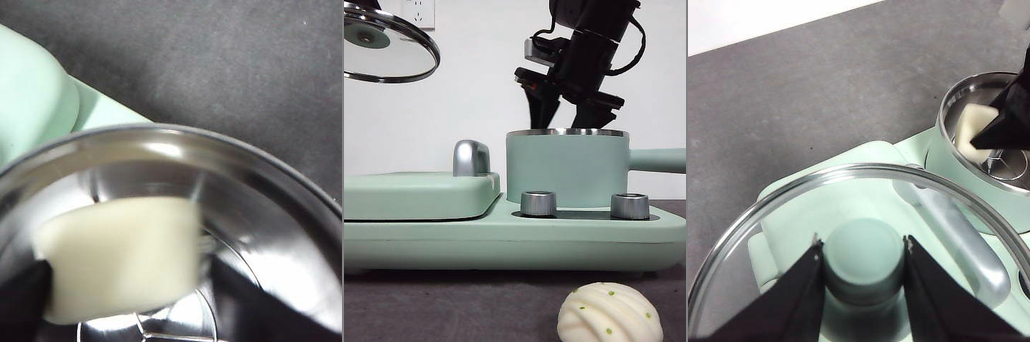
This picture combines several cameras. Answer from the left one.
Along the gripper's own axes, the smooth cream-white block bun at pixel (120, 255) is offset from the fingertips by 0.4 cm left, 0.4 cm up and 0.1 cm forward.
